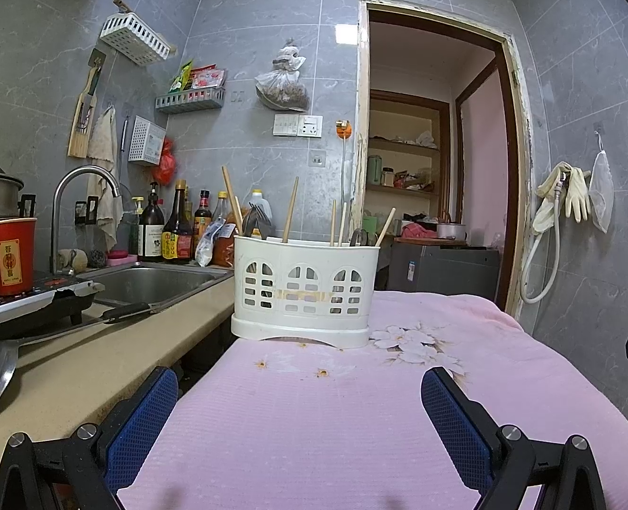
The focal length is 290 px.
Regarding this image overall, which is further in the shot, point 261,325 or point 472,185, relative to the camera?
point 472,185

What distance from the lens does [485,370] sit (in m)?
0.29

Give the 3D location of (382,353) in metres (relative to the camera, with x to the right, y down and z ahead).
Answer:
(0.084, 0.116, 0.326)

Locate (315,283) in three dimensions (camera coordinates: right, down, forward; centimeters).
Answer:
(0.2, 3.3, 33.6)

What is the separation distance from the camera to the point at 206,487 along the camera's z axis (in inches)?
4.43

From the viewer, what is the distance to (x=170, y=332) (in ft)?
1.03

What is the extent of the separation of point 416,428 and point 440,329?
287 mm

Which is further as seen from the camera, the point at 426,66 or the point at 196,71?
the point at 426,66

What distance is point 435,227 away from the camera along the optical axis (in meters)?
1.99

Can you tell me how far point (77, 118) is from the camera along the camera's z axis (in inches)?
20.23

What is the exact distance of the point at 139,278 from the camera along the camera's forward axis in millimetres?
726

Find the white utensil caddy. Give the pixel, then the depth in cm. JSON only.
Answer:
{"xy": [305, 293], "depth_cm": 33.7}

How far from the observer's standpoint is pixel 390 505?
0.356ft

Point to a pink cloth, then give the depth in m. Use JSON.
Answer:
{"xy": [319, 464], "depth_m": 0.143}

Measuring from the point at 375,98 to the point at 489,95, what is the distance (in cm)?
95.8

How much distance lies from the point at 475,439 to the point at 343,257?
0.918ft

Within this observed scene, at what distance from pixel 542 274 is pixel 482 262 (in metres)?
0.41

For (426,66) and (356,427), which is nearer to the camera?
(356,427)

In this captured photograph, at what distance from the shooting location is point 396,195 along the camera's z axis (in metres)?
2.22
